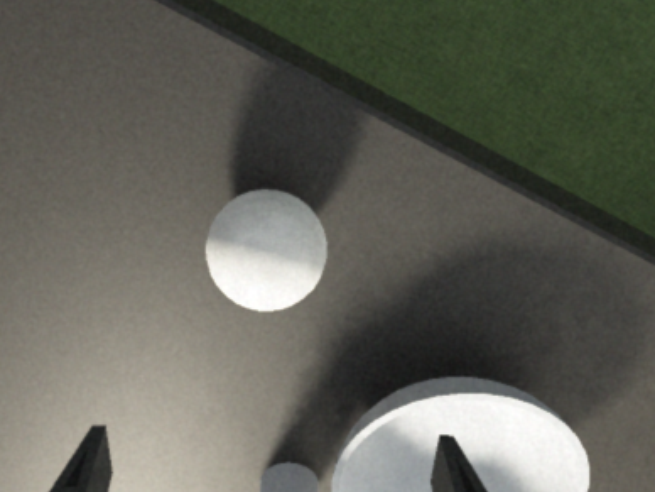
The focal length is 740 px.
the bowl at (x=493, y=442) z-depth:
31.4 centimetres
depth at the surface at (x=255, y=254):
22.5 centimetres
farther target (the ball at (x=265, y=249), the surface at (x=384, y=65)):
the surface at (x=384, y=65)
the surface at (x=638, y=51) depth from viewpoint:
85.9 centimetres
